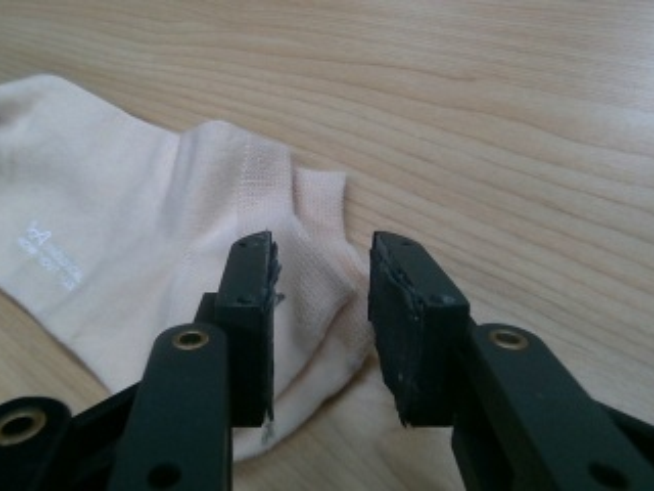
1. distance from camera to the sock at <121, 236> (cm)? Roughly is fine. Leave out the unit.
15
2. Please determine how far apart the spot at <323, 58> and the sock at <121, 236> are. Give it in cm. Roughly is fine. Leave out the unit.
11
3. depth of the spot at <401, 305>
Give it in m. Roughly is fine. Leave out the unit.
0.08
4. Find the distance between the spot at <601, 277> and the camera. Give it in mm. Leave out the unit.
124
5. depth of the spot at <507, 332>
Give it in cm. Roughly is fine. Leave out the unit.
7
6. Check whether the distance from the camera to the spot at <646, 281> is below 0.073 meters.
no
